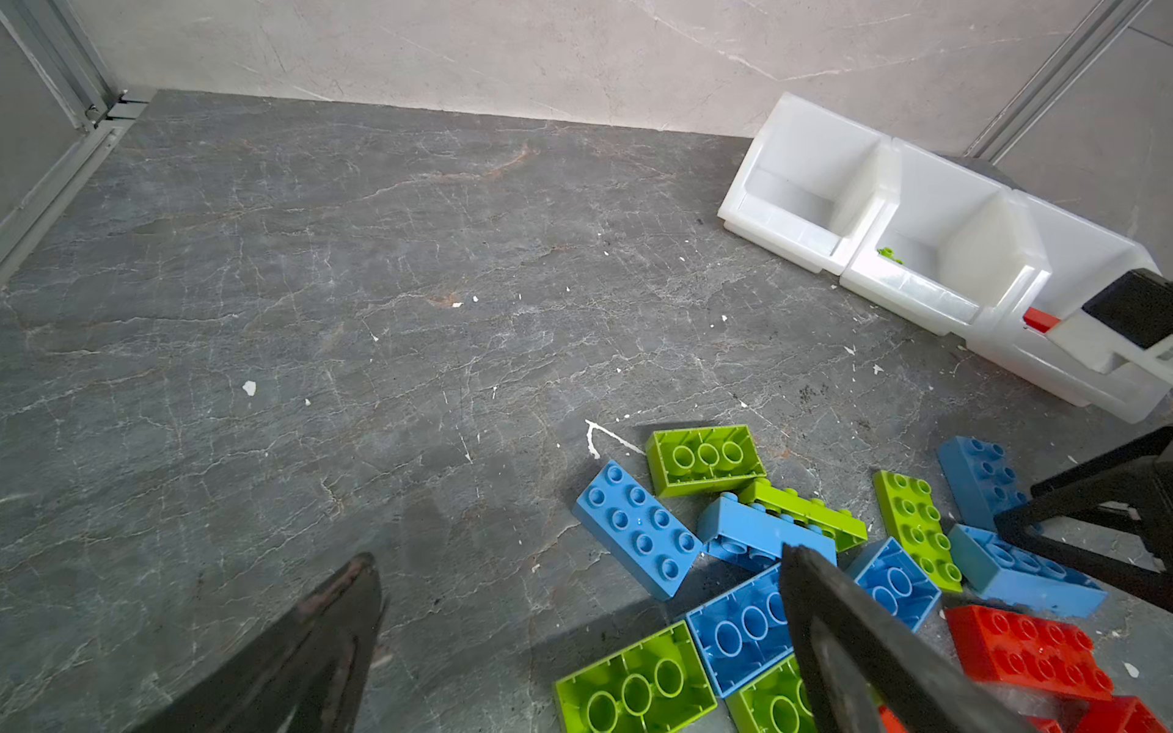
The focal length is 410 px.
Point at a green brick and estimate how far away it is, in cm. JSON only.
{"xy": [702, 459], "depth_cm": 25.2}
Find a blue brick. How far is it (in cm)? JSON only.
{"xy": [645, 538], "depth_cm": 21.2}
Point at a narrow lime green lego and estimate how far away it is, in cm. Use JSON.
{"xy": [641, 691], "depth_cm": 17.7}
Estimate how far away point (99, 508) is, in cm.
19.5
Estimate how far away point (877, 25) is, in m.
0.521
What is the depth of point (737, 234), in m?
0.409
